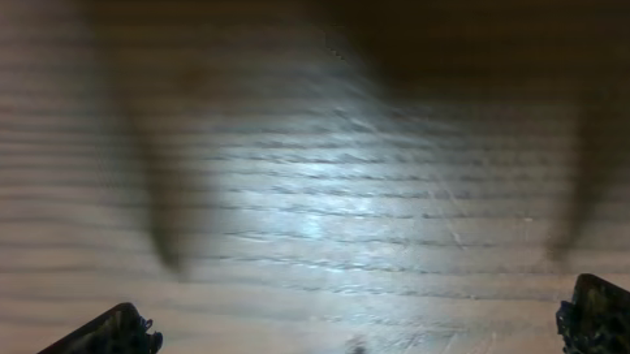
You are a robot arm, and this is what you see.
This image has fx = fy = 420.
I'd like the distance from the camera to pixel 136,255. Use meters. 0.109m
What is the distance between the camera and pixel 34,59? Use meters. 0.084m
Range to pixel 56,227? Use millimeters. 105mm
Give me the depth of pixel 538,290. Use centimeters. 10.8cm
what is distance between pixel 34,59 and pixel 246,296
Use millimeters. 72mm
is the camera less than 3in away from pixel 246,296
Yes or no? No
